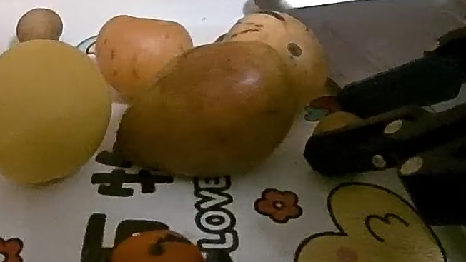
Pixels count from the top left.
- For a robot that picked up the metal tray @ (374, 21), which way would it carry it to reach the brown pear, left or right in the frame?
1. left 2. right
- 1
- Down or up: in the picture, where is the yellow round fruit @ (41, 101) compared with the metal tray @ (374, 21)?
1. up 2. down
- 2
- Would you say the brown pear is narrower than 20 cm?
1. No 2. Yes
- 2
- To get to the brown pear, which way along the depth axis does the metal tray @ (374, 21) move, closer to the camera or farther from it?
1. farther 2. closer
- 2
